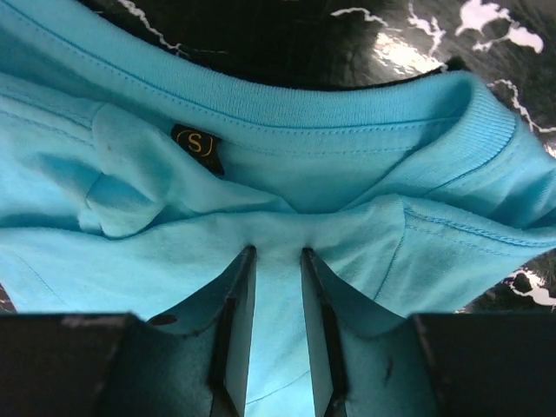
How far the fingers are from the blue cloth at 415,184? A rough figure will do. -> about 6 centimeters
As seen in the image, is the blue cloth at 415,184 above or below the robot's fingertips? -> above
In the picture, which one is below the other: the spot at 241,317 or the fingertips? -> the spot at 241,317
